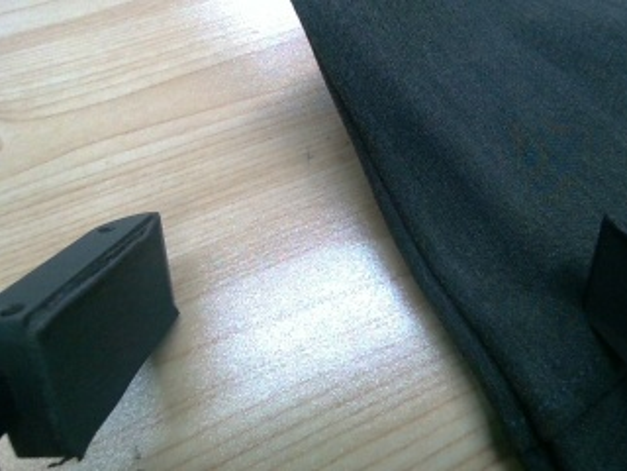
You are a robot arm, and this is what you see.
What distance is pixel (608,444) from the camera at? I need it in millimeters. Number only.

70

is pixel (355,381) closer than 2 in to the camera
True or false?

False

